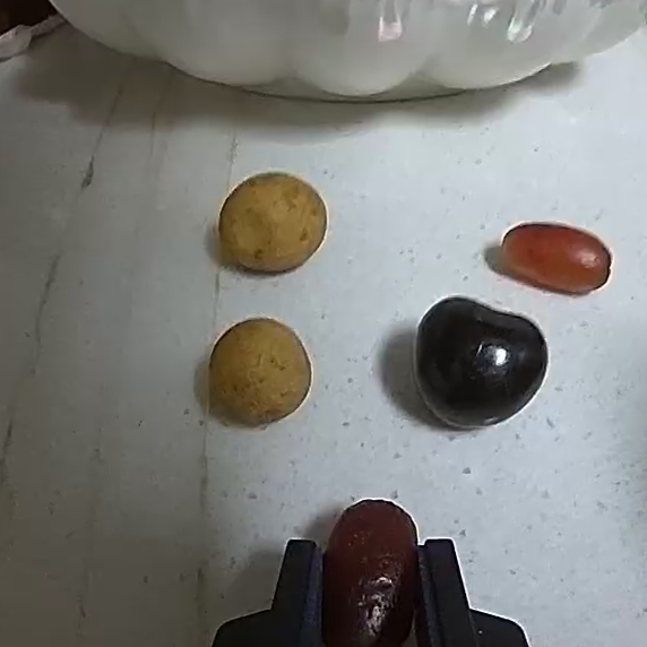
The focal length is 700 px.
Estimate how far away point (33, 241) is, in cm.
19.1
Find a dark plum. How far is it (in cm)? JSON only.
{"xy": [476, 360], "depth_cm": 14.2}
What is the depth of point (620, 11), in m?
0.198
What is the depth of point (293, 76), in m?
0.205
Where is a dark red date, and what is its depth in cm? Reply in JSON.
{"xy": [369, 593], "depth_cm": 11.5}
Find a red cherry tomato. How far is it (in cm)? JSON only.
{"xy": [555, 256], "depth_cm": 17.6}
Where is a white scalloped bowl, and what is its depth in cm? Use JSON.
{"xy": [354, 32], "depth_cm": 17.7}
